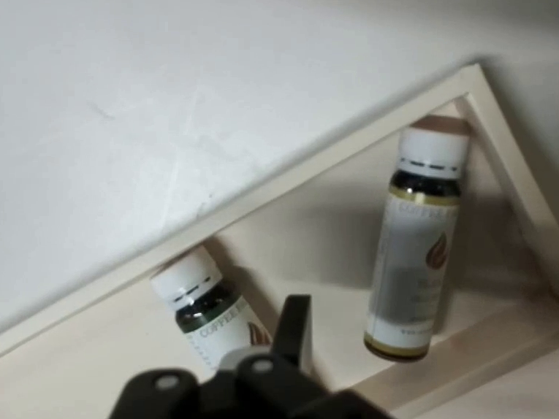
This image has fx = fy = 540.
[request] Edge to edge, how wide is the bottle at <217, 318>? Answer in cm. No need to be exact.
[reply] 2 cm
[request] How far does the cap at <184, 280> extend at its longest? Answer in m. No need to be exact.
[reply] 0.02 m
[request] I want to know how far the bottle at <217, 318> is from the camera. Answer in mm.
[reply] 185 mm
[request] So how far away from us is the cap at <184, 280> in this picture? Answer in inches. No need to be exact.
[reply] 7 in
